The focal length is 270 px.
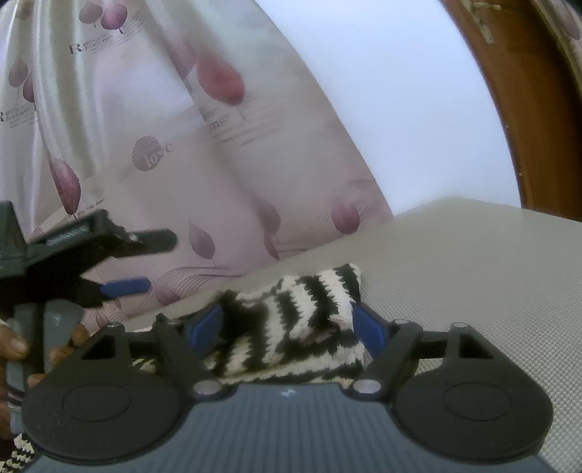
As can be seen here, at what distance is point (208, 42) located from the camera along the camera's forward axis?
0.422m

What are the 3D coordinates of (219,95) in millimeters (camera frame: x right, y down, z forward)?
(-122, -265, 433)

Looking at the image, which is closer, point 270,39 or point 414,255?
point 414,255

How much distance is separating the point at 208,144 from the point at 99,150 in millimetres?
263

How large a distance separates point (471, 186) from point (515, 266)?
1.399ft

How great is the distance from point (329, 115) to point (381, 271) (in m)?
0.330

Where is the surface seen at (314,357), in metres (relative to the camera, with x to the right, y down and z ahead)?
(0.024, 0.099, 0.217)

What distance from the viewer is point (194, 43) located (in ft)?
1.329

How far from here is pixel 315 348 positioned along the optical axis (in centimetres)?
22.6

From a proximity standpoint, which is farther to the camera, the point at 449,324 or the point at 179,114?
the point at 179,114

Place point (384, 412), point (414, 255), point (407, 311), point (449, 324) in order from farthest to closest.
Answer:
1. point (414, 255)
2. point (407, 311)
3. point (449, 324)
4. point (384, 412)

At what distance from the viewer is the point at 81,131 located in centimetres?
45.4

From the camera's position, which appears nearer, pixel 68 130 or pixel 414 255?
pixel 414 255

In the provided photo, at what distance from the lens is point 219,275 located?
0.581 meters

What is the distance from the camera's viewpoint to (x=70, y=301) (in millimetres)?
164

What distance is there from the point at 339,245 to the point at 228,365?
323mm

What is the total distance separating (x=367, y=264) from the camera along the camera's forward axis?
1.220 ft

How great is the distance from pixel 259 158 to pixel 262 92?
0.135 metres

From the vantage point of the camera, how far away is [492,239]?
272mm

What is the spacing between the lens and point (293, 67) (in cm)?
46.6

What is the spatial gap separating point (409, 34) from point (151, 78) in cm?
60.3

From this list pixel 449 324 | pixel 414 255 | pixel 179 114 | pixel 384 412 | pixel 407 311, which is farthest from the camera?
pixel 179 114

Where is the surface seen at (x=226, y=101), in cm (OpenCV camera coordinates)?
(-10.9, -25.5, 44.0)
